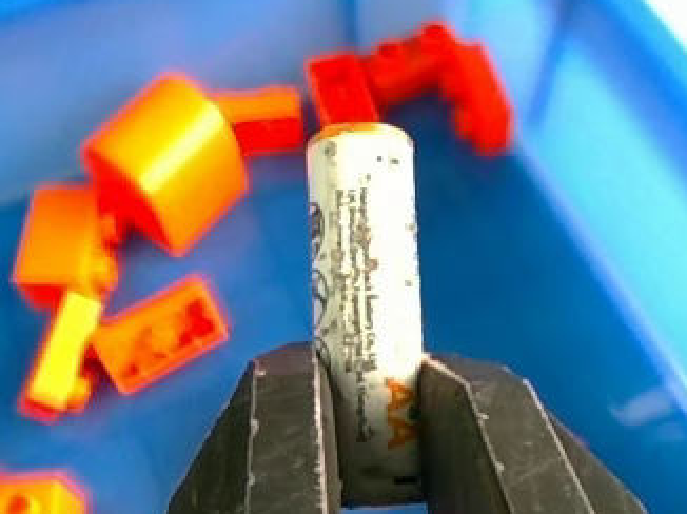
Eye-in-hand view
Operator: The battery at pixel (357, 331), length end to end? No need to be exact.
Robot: Around 5cm
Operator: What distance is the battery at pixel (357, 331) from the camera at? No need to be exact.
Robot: Around 10cm
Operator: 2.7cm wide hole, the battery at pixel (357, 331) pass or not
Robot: Yes
